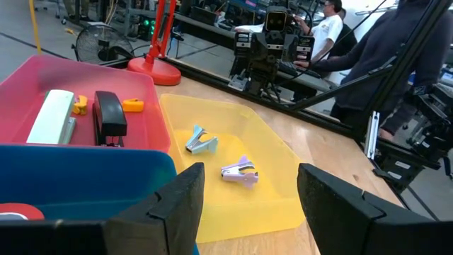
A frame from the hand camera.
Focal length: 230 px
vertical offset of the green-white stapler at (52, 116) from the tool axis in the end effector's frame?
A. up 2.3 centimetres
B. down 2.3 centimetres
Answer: B. down 2.3 centimetres
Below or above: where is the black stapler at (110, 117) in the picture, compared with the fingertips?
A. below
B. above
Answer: B. above
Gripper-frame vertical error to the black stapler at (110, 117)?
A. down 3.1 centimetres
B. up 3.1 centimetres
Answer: A. down 3.1 centimetres
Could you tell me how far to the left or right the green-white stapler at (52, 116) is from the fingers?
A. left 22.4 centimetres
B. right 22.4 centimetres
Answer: A. left 22.4 centimetres
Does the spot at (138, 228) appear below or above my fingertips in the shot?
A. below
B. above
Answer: A. below
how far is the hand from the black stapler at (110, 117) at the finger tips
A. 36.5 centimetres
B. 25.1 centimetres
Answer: B. 25.1 centimetres
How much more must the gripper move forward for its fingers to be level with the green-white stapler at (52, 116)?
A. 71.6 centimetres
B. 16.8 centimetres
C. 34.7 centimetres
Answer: B. 16.8 centimetres
